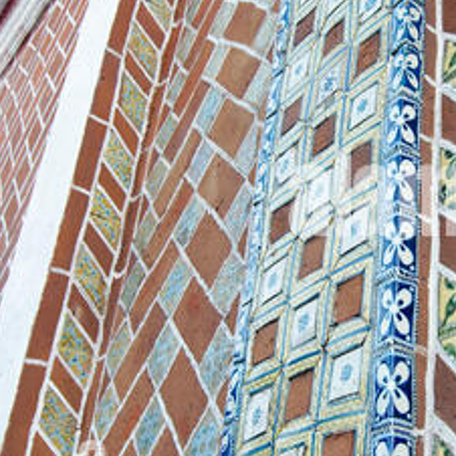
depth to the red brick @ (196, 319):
6 feet
